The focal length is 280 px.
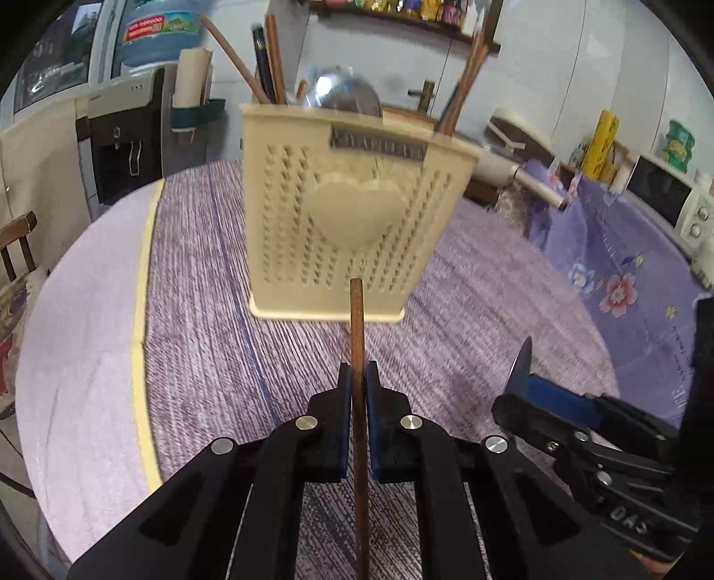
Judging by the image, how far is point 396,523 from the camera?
118 millimetres

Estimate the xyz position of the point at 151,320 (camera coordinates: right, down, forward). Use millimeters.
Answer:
(-168, 17, 177)

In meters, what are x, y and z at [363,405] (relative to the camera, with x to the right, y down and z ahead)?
(0.002, 0.045, 0.110)

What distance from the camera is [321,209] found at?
14.9 cm

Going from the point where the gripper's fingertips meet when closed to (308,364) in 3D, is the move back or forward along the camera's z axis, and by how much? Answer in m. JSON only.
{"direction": "forward", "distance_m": 0.057}

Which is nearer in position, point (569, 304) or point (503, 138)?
point (569, 304)

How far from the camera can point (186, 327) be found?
0.183 metres

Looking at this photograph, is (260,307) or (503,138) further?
(503,138)

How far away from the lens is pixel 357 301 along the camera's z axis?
0.129 meters

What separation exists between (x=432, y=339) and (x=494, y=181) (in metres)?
0.697

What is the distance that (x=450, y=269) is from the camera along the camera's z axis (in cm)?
31.6

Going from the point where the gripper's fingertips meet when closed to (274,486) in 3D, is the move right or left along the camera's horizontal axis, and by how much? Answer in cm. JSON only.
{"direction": "left", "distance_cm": 2.0}

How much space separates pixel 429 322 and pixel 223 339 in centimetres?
17.6

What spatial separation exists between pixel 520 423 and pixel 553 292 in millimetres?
343

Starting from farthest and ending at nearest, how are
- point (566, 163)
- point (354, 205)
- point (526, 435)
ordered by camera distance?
point (566, 163) > point (354, 205) > point (526, 435)

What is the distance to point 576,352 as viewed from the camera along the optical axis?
259 mm

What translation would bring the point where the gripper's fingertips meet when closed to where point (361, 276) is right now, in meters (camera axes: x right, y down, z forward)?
(0.003, -0.051, 0.064)

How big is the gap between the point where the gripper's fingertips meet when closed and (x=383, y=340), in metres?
0.091

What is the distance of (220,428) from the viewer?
13.8 centimetres

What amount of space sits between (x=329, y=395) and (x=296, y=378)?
90 mm

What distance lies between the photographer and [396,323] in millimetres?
235

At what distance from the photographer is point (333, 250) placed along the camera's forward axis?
17.5cm

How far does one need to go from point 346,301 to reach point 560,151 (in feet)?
4.614

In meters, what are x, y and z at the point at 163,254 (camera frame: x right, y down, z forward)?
(-0.205, -0.048, 0.233)

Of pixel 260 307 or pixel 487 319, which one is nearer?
pixel 260 307

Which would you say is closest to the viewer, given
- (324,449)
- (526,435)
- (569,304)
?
(324,449)

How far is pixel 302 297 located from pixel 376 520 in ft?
0.527
